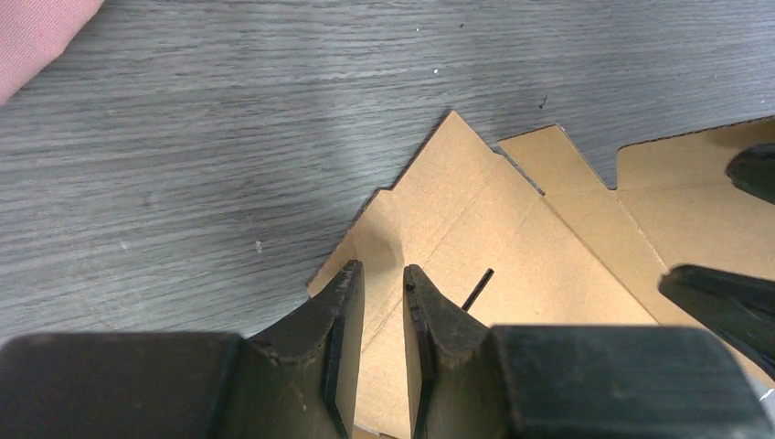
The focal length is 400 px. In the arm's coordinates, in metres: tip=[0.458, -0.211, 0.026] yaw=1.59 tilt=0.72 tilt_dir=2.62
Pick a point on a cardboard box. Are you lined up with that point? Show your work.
Cardboard box: pixel (579, 246)
Going straight down, the gripper lands at: (374, 263)
Gap right in the image ≈ 0.113 m
Gap up in the image ≈ -0.008 m (measured in the arm's xy plane; from this camera angle, the point appears above the landing spot)
Image right, in the arm's axes = (cos(yaw), sin(yaw)) = (cos(1.59), sin(1.59)) = (-0.019, 1.000)
Image up, in the arm's axes = (-sin(yaw), cos(yaw)) = (-1.000, -0.019)
Move = gap right × image right + gap up × image up = 0.113 × (-0.019, 1.000) + (-0.008) × (-1.000, -0.019) = (0.006, 0.113) m
Target = tip + move = (0.458, -0.211) + (0.006, 0.113) = (0.464, -0.098) m
Length of the move = √(0.006² + 0.113²) = 0.113 m
Lined up (within 0.02 m)? 0.113 ≥ 0.02, so no
